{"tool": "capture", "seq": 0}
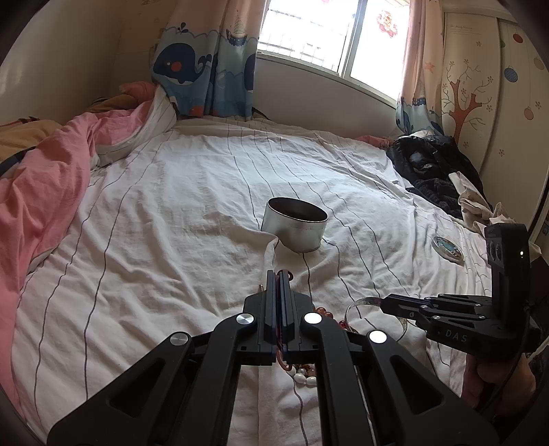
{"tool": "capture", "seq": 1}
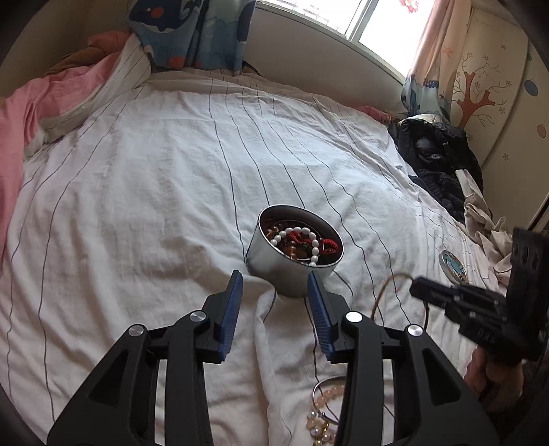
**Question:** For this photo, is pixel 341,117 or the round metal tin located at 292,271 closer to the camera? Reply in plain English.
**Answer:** Between pixel 341,117 and the round metal tin located at 292,271, the one closer to the camera is the round metal tin located at 292,271.

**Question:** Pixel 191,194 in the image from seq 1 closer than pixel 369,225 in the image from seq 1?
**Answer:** Yep

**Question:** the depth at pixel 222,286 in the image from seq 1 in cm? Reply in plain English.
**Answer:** The depth of pixel 222,286 in the image from seq 1 is 17.3 centimetres.

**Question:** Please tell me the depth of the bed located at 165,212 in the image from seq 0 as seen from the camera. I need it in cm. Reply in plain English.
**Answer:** The bed located at 165,212 in the image from seq 0 lies at roughly 28.6 centimetres from the camera.

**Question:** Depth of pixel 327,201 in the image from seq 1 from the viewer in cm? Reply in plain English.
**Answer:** The z-distance from the camera to pixel 327,201 in the image from seq 1 is 34.5 centimetres.

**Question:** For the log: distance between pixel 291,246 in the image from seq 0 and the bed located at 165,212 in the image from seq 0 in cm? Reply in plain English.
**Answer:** Straight-line distance, pixel 291,246 in the image from seq 0 to the bed located at 165,212 in the image from seq 0: 19.3 centimetres.

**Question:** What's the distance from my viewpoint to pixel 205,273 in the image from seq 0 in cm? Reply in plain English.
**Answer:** The distance from the camera to pixel 205,273 in the image from seq 0 is 22.1 centimetres.

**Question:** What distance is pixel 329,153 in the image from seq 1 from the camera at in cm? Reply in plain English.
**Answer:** The depth of pixel 329,153 in the image from seq 1 is 51.3 centimetres.

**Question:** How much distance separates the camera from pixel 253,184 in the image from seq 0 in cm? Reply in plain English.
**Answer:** The range from the camera to pixel 253,184 in the image from seq 0 is 45.8 centimetres.

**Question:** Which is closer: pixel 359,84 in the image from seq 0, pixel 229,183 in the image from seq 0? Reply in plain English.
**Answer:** Of pixel 359,84 in the image from seq 0 and pixel 229,183 in the image from seq 0, nearest the camera position is pixel 229,183 in the image from seq 0.

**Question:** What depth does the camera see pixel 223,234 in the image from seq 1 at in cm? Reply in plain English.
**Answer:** Looking through the camera, pixel 223,234 in the image from seq 1 is about 22.2 centimetres away.

